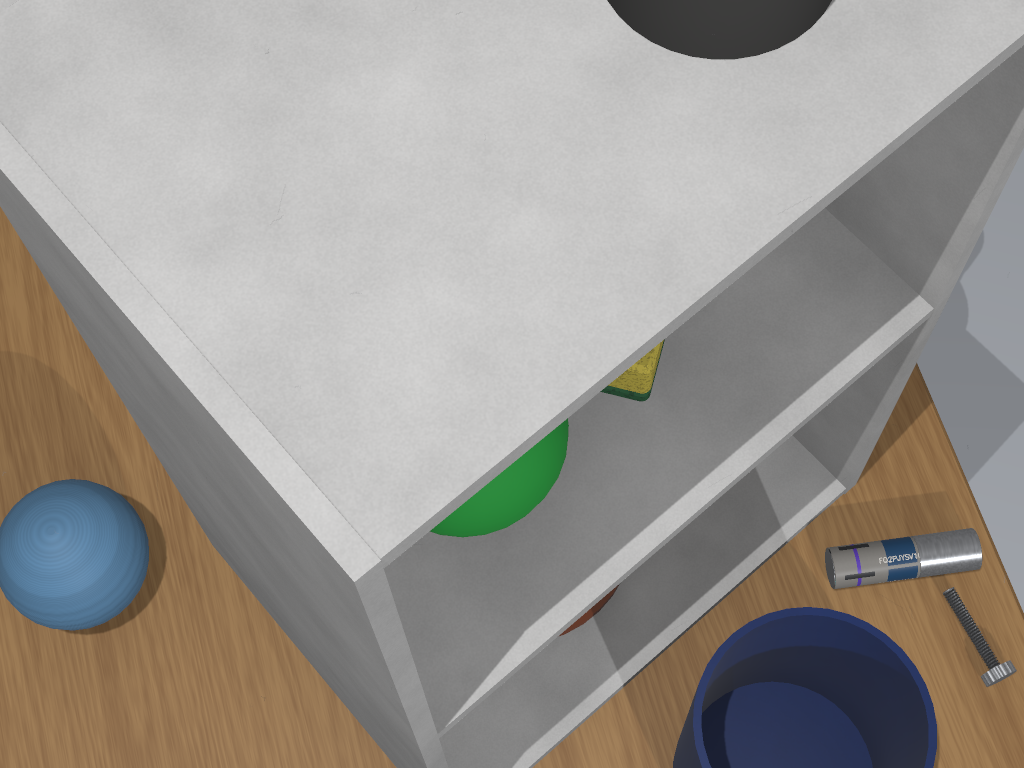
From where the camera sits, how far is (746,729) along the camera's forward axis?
27.56 inches

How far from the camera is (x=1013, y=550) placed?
4.658 ft

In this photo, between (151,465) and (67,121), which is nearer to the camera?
(67,121)

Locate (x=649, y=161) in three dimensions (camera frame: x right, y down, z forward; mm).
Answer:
(32, -51, 381)

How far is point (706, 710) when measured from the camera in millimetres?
704

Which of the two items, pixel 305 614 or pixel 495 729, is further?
pixel 495 729

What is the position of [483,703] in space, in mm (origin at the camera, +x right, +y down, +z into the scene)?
(-12, 136, 704)

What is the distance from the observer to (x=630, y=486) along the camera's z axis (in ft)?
1.79

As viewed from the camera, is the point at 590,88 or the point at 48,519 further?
the point at 48,519

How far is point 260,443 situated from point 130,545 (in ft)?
1.18

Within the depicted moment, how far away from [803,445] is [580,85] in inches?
15.27

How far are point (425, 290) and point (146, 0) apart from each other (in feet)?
0.35

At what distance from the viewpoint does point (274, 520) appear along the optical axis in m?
0.40

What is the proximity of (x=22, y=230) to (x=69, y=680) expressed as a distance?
0.33 m

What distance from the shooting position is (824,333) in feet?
1.85

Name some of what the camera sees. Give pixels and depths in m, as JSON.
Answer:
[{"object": "ball", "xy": [72, 554], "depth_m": 0.677}, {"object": "battery", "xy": [903, 558], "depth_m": 0.713}]

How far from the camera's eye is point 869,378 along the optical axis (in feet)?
2.12

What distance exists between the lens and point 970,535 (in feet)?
2.35
